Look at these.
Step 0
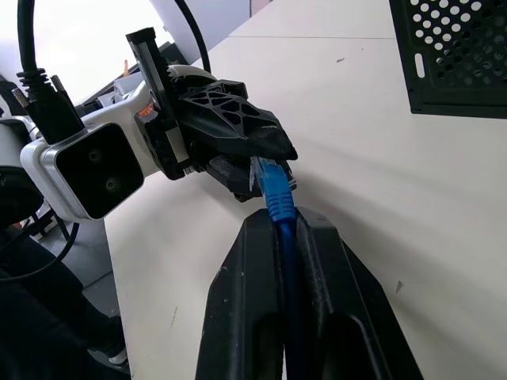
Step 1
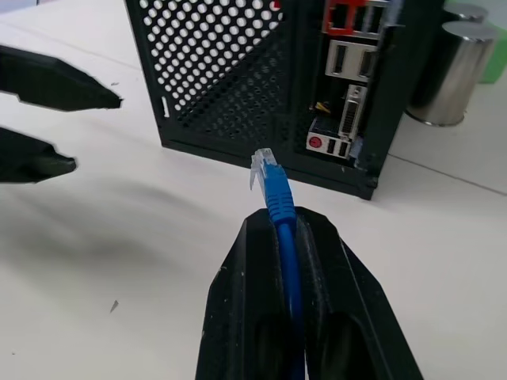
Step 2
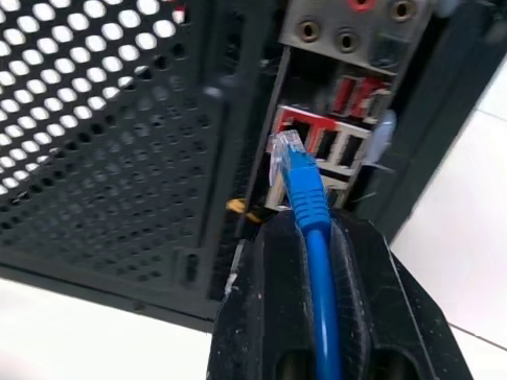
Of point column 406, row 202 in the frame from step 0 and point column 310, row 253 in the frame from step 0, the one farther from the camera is point column 406, row 202 in the frame from step 0.
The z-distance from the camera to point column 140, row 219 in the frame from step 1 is 0.227 metres.
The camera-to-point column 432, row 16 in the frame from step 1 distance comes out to 0.152 metres.
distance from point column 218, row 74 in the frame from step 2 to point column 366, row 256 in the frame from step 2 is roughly 0.083 metres
